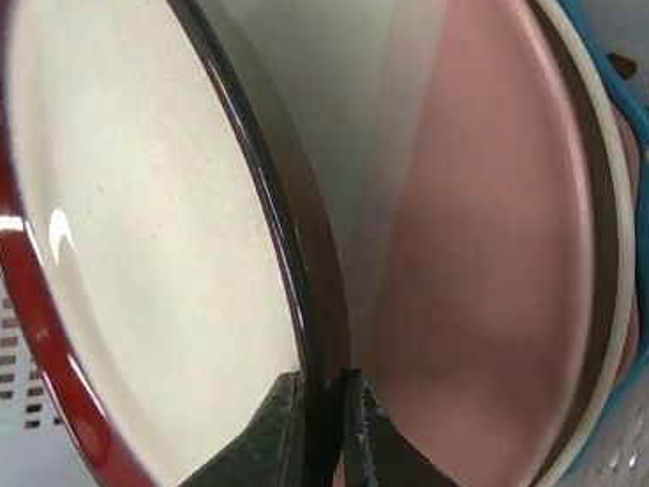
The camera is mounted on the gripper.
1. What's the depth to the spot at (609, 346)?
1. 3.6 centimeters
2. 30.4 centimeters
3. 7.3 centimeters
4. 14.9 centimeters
4. 14.9 centimeters
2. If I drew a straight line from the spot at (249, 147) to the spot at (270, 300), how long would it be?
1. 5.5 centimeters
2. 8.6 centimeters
1. 5.5 centimeters
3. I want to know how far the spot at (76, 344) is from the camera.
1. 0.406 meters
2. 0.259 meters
2. 0.259 meters
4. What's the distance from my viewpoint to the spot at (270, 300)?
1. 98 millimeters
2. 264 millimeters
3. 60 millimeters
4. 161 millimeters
4. 161 millimeters
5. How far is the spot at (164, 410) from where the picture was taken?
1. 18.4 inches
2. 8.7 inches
2. 8.7 inches
